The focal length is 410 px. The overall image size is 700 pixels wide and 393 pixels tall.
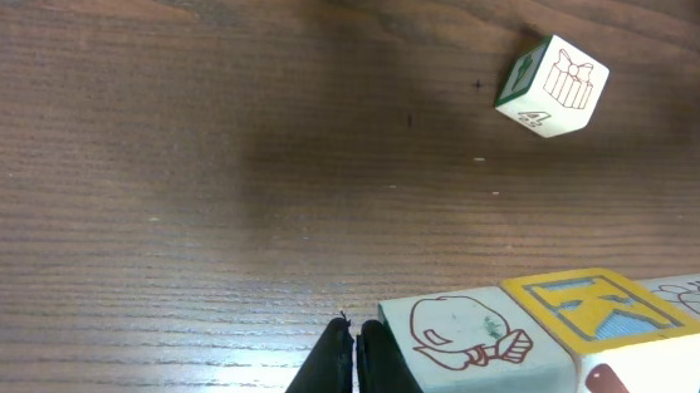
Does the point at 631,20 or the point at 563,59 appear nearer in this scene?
the point at 563,59

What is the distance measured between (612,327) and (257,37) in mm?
163

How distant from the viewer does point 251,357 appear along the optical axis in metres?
0.171

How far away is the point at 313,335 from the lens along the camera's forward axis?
17.6cm

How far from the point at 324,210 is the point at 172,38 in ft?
0.313

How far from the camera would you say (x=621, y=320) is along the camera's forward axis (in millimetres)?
89

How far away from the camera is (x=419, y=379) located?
0.076 meters

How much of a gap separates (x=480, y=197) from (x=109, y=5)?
178 millimetres

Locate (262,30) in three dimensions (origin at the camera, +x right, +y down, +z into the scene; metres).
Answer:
(-0.038, -0.071, 0.176)

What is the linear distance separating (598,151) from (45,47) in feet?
0.824

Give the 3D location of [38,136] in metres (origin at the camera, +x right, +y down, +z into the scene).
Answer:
(-0.121, -0.023, 0.160)

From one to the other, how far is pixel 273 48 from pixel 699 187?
0.230 meters

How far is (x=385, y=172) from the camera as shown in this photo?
7.21 inches

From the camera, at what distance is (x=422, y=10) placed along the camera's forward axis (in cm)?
18.8

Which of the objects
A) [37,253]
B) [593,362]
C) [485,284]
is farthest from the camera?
[485,284]

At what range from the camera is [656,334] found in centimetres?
8.3

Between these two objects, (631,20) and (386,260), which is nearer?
(386,260)

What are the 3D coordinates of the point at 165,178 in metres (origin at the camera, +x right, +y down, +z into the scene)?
(-0.075, -0.007, 0.167)

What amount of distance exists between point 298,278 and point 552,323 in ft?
0.359

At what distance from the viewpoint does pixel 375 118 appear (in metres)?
0.183

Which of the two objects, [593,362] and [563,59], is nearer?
[593,362]

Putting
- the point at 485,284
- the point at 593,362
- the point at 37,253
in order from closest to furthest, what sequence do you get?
1. the point at 593,362
2. the point at 37,253
3. the point at 485,284

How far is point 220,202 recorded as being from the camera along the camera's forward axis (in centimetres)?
17.1
